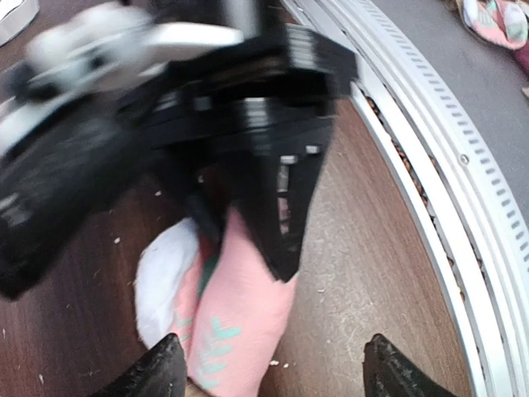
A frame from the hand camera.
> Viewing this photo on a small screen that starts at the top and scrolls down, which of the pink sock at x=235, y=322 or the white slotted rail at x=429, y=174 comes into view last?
the pink sock
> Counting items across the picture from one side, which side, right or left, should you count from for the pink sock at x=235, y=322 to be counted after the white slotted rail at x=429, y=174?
right
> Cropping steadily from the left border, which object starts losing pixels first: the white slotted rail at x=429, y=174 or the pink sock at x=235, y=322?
the pink sock
